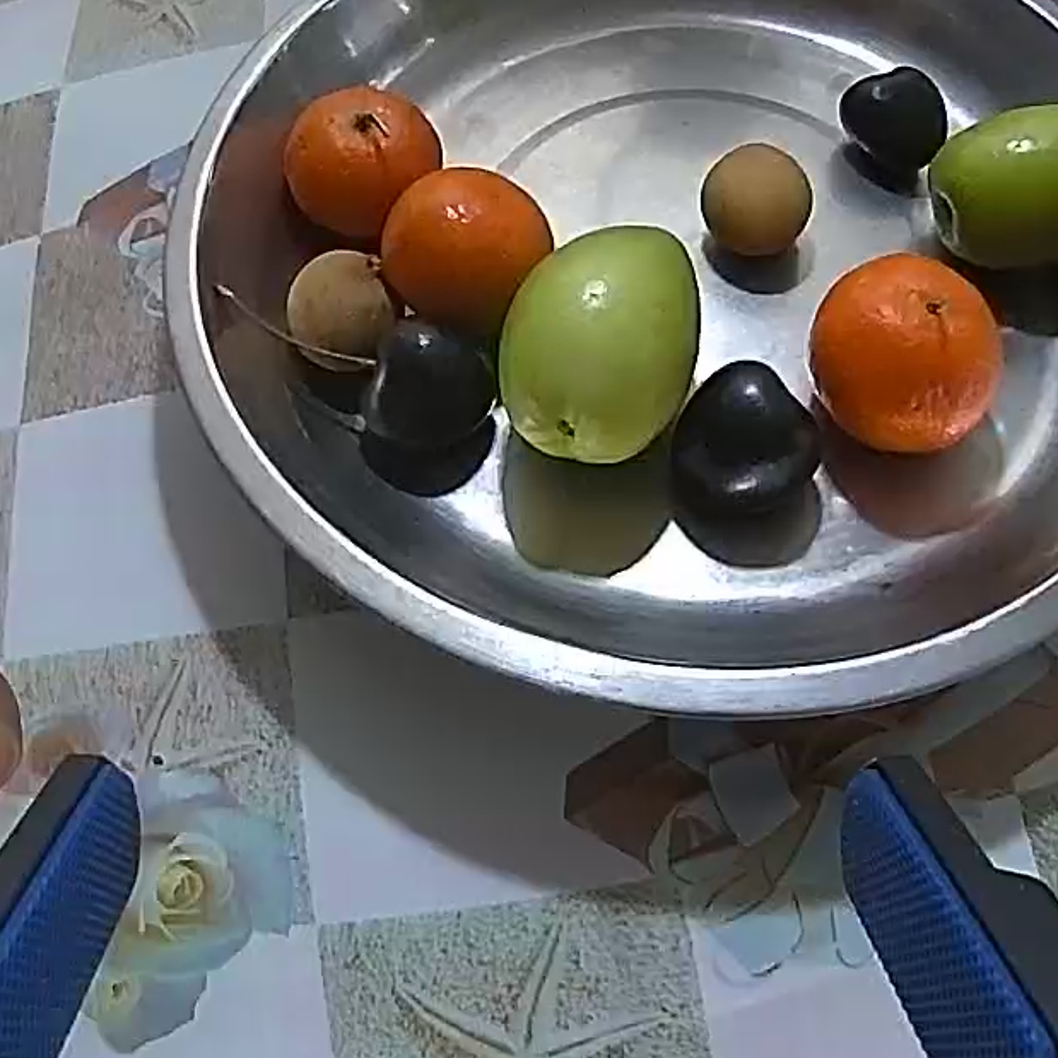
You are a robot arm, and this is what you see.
the green fruit at [595, 352] real width: 4 cm.
the green fruit at [595, 352] camera range: 18 cm.
nearer of the small tan fruit at [758, 190] and the metal tray at [587, 43]: The small tan fruit.
